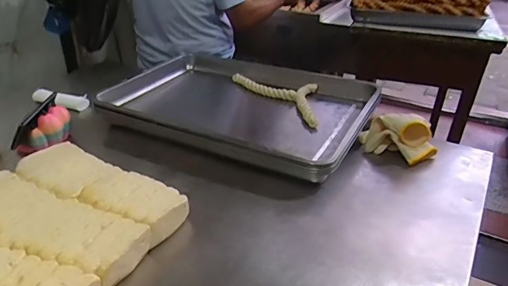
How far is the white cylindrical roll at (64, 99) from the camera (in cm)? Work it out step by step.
Endpoints: (31, 95), (89, 103)
Physical span ≈ 14.6 cm
Span in pixels = √((89 - 31)² + (103 - 95)²) = 59 px
Focal length ≈ 400 px
Distance from the camera = focal length × physical span / span in pixels = 400 × 14.6 / 59 = 99.0 cm
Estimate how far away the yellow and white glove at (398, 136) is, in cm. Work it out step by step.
Endpoints: (362, 131), (436, 153)
Physical span ≈ 15.4 cm
Span in pixels = √((436 - 362)² + (153 - 131)²) = 77 px
Distance from the camera = focal length × physical span / span in pixels = 400 × 15.4 / 77 = 80.0 cm
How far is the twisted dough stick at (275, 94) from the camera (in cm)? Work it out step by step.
Endpoints: (234, 74), (318, 124)
Physical span ≈ 24.8 cm
Span in pixels = √((318 - 234)² + (124 - 74)²) = 98 px
Distance from the camera = focal length × physical span / span in pixels = 400 × 24.8 / 98 = 101.2 cm
